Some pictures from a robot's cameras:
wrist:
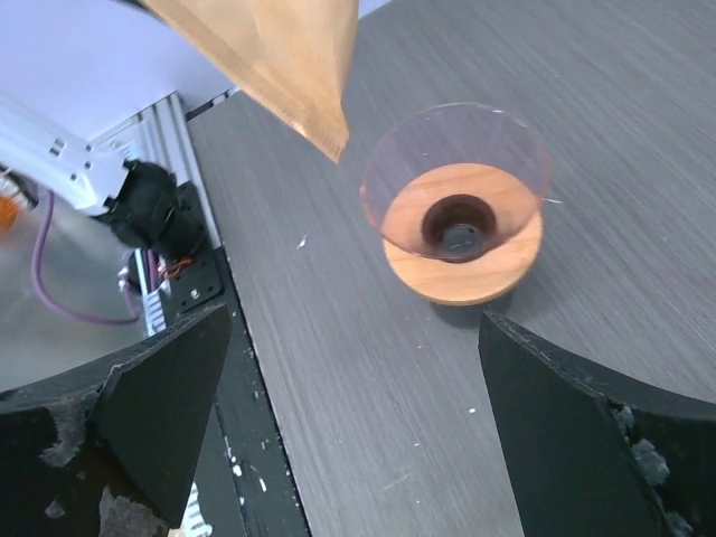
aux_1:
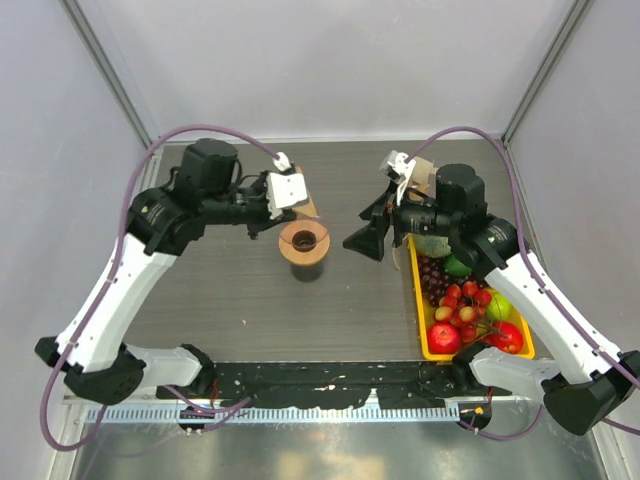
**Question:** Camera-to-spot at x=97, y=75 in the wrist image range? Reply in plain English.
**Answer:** Roughly 66.8 cm from the viewpoint.

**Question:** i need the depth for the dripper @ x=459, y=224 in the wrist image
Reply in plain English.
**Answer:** Roughly 35.3 cm.

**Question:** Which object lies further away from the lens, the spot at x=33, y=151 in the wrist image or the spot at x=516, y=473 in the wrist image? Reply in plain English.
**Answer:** Probably the spot at x=33, y=151 in the wrist image.

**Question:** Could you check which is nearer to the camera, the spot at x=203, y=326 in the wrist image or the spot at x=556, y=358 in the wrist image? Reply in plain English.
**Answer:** That would be the spot at x=556, y=358 in the wrist image.

